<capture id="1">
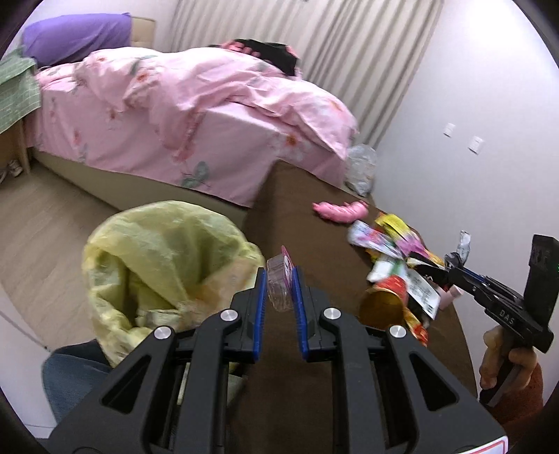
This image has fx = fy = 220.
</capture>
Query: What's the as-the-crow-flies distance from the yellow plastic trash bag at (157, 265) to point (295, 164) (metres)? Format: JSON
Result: {"value_m": 0.42}
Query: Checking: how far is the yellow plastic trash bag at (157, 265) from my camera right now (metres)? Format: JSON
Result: {"value_m": 0.24}
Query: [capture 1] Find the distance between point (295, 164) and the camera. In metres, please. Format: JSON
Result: {"value_m": 0.54}
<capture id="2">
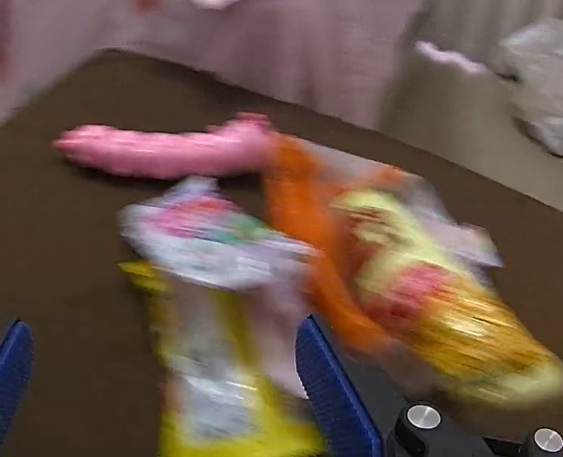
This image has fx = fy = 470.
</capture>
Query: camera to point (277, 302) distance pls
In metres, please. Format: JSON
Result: {"value_m": 0.21}
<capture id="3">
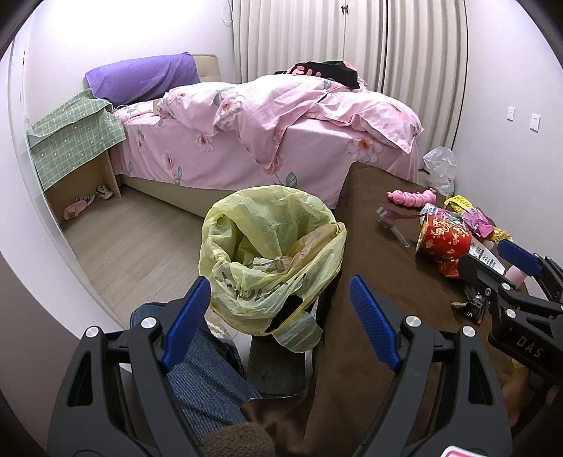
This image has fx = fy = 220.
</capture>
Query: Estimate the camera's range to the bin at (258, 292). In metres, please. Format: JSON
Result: {"value_m": 0.25}
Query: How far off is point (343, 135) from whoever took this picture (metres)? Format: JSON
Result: {"value_m": 0.57}
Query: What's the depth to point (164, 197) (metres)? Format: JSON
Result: {"value_m": 1.19}
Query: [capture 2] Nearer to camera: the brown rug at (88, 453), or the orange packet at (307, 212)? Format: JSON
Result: {"value": "brown rug"}
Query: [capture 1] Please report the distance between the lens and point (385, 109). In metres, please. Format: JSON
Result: {"value_m": 1.83}
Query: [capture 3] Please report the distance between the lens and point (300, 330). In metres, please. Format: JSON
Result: {"value_m": 0.22}
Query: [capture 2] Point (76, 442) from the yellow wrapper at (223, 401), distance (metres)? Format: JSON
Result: {"value_m": 0.07}
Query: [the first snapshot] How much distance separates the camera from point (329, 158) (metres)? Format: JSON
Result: {"value_m": 0.52}
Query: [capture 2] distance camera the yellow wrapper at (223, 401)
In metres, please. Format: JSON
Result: {"value_m": 0.19}
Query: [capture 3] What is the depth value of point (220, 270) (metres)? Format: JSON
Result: {"value_m": 0.28}
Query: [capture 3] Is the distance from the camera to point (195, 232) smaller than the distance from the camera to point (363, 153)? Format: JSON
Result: {"value": false}
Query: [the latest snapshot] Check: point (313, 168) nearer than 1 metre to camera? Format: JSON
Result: {"value": true}
